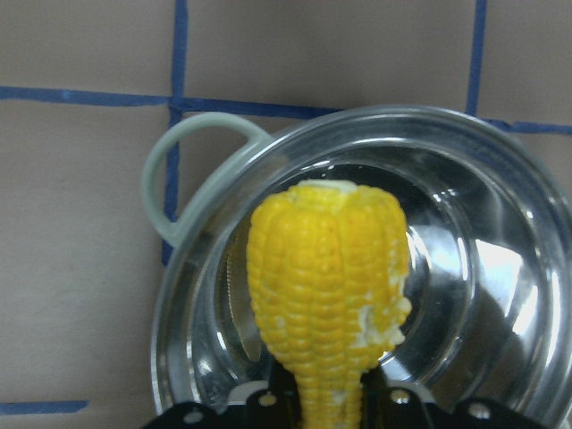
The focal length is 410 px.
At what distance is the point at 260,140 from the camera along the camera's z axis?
7.88 inches

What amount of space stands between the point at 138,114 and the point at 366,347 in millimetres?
260

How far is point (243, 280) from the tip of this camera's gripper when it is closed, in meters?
0.110

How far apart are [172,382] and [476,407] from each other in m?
0.142

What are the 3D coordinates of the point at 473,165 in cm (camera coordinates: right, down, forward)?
(10.2, -2.8, 22.9)

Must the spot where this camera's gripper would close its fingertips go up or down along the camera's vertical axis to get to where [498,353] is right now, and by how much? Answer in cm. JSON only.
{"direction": "down", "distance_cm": 3.3}

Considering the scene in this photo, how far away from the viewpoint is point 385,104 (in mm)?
340

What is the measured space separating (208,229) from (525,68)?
12.47 inches

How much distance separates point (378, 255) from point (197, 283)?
0.370 ft

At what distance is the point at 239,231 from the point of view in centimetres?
22.1

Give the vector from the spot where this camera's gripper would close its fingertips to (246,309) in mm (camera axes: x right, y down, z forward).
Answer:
(-39, 2, 103)

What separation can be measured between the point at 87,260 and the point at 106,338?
0.210 ft

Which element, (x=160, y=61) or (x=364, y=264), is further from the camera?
(x=160, y=61)

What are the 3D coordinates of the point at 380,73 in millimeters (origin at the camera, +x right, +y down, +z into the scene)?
(74, -116, 336)

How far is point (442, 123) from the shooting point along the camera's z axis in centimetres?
20.8

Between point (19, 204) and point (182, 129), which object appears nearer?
point (182, 129)

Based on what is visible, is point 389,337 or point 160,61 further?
point 160,61

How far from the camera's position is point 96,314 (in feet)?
1.065

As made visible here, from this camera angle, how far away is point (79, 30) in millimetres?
300

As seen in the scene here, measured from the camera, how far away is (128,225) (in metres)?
0.321

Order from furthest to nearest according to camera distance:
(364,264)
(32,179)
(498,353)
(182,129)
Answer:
(32,179) → (498,353) → (182,129) → (364,264)

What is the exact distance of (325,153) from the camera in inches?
8.10

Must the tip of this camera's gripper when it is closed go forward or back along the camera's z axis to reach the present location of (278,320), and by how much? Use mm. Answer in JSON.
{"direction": "back", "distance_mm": 38}

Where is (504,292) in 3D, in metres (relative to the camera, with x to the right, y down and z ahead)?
(0.143, 0.051, 0.274)

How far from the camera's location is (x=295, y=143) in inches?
7.72

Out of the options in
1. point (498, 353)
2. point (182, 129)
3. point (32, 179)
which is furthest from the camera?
point (32, 179)

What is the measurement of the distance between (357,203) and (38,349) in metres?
0.311
